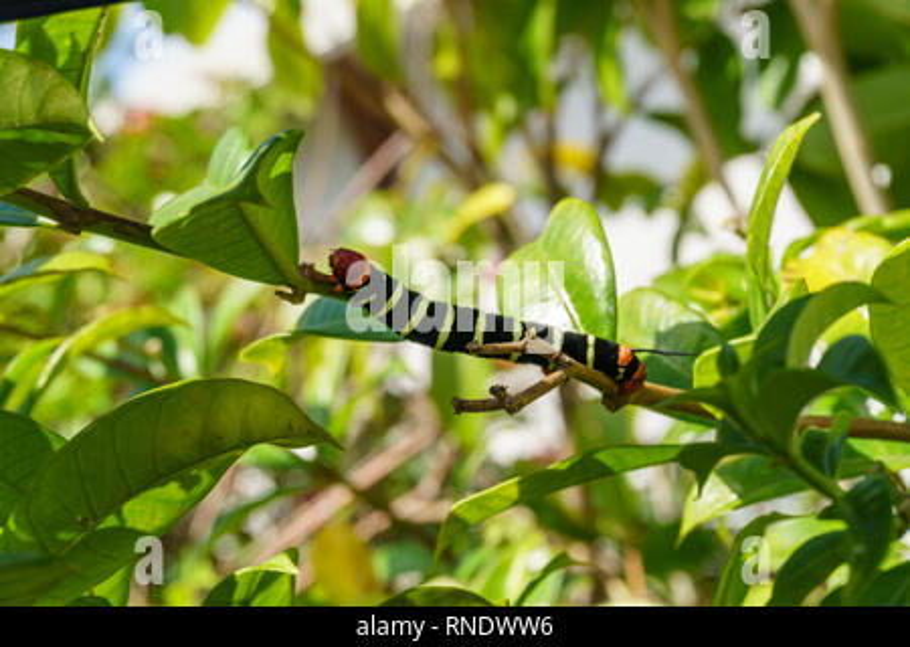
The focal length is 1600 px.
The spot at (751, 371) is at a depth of 52.7 cm.
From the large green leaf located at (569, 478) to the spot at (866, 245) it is 20.2 cm.
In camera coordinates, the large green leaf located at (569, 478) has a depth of 60.0 cm.
